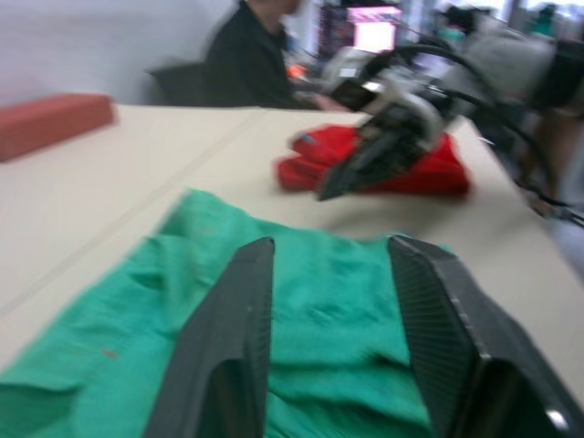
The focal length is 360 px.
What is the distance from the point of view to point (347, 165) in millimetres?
294

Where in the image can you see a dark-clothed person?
(245, 64)

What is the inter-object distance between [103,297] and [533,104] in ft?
1.245

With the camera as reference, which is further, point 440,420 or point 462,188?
point 462,188

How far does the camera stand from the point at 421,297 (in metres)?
0.076

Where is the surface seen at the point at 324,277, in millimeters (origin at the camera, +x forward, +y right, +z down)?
(232, 23, 39)

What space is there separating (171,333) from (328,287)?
0.096 meters

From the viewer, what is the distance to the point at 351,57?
0.975 ft

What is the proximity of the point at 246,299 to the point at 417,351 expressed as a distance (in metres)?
0.041

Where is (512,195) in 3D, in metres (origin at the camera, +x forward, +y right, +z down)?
(0.406, 0.256, -0.025)

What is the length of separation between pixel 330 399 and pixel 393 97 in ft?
0.739

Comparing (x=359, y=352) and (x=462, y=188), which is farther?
(x=462, y=188)

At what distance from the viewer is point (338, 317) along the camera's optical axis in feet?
0.656

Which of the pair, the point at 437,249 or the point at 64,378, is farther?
the point at 64,378

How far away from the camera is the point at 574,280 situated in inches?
10.79

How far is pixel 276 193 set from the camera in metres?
0.423

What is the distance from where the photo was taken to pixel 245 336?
0.061 metres

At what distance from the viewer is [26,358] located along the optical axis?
19.3 cm
